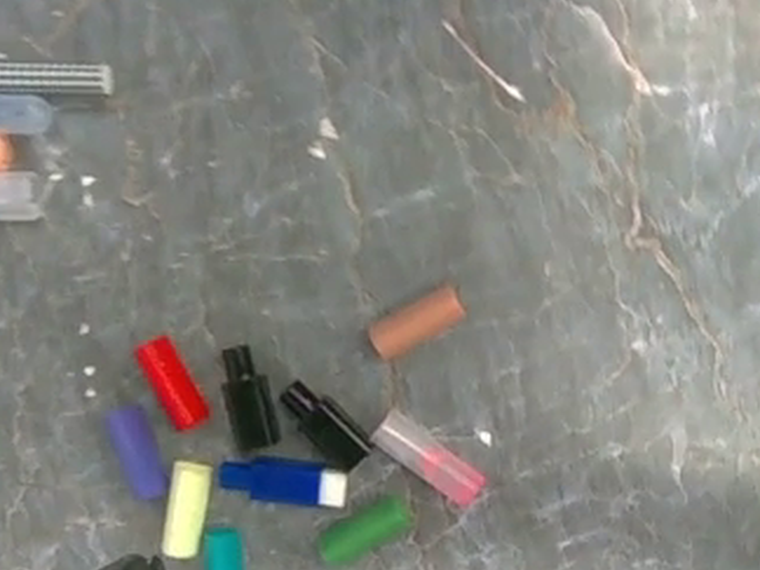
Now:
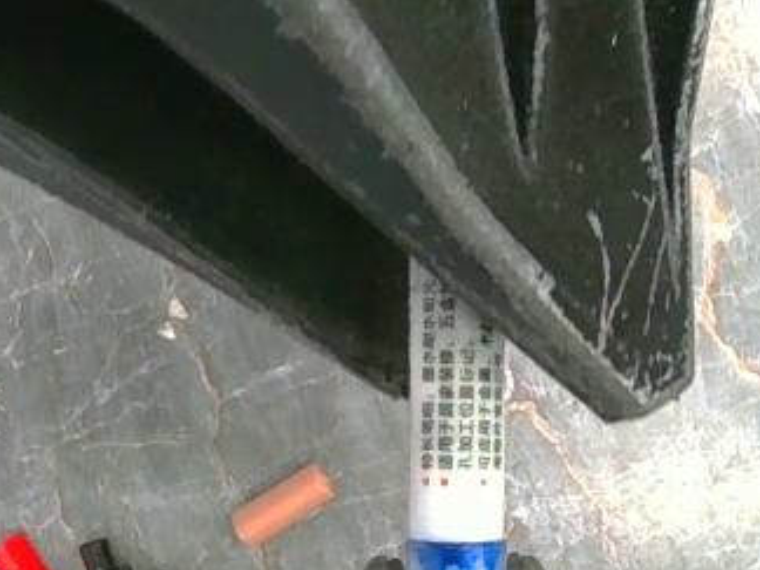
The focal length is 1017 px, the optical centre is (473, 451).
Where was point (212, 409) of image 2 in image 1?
[354, 227]
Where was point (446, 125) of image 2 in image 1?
moved
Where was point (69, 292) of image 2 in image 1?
[227, 106]
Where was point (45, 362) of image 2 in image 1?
[200, 173]
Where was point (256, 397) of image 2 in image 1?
[397, 219]
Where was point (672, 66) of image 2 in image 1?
moved
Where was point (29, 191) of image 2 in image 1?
[196, 7]
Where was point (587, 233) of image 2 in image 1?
moved
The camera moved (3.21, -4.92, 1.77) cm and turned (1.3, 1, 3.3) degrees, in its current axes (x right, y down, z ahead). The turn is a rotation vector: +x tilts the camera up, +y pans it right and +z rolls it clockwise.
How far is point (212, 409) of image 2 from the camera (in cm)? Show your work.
Same point in image 1: (354, 227)
Lens distortion: small
Corrected for the turn = (354, 227) rotated by (-1.3, -1, -3.3) degrees = (325, 258)
Disparity in y = 258 − 409 = -151 px
Pixels from centre = 258 − 451 = -193 px
Depth = (focal length × move down − pixels from centre × move ahead) / disparity = (1017 × (-4.92) − (-193) × 1.77) / (-151) = (-5003.64 − (-341.61)) / (-151) = -4662.03 / (-151) = 30.9 cm
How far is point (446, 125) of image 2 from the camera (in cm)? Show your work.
Same point in image 1: it moved, so can't triangulate
Estimated depth ≈ 7.8 cm
